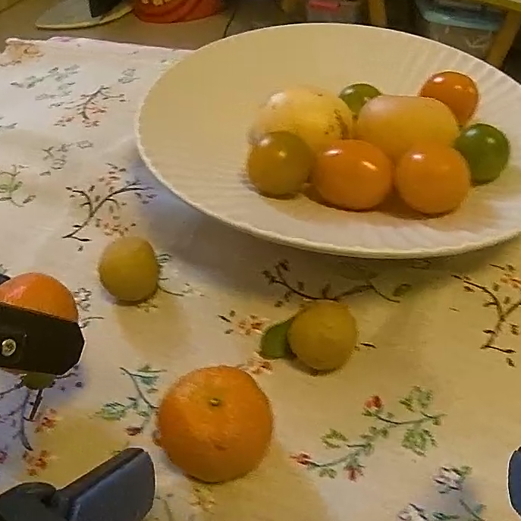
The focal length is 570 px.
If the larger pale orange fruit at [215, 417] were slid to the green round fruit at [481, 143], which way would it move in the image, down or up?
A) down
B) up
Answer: B
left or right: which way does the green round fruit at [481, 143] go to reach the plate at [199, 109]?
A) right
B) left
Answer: B
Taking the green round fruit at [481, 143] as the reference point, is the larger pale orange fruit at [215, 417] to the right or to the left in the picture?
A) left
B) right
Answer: A
